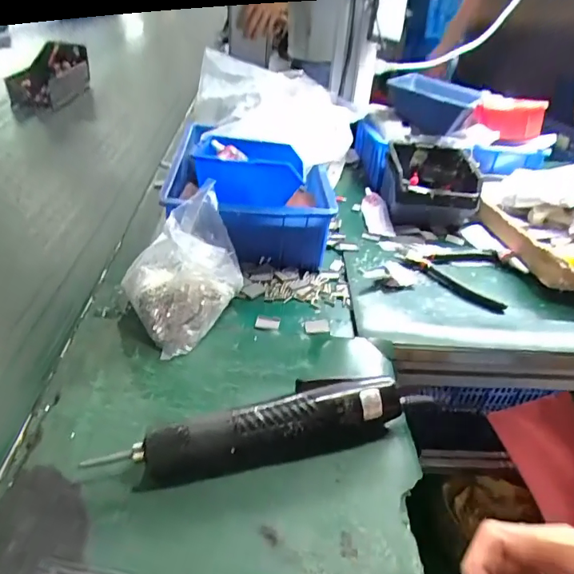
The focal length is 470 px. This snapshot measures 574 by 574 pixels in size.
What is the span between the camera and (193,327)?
1.454 ft

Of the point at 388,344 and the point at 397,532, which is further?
the point at 388,344

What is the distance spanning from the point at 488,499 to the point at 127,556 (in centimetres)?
97.1

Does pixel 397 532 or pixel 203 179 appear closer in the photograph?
pixel 397 532

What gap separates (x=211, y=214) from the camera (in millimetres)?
492

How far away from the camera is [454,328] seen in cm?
51.4

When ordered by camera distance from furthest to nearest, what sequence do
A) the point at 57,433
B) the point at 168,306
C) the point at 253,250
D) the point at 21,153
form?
the point at 21,153
the point at 253,250
the point at 168,306
the point at 57,433

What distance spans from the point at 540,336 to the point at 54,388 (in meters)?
0.490

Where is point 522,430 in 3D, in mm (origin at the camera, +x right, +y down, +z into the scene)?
(530, 323, 1065)

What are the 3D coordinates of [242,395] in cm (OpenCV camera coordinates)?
(-3.8, 9.2, 40.3)

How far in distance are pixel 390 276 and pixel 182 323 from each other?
9.64 inches

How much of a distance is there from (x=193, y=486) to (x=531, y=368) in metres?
0.362

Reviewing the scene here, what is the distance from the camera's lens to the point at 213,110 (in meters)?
0.753

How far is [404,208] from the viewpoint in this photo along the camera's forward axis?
652 mm

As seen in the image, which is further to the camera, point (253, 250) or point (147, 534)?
point (253, 250)

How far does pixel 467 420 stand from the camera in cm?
110.0

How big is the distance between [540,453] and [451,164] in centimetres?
73.3

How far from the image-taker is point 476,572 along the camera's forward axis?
10.58 inches

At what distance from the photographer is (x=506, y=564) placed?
27.1 centimetres

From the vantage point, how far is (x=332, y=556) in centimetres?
30.4

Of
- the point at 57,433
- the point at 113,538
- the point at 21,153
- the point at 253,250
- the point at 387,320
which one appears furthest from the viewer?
the point at 21,153

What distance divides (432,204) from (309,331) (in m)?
0.285

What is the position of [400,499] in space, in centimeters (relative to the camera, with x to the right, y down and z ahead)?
(8.3, 15.4, 34.4)
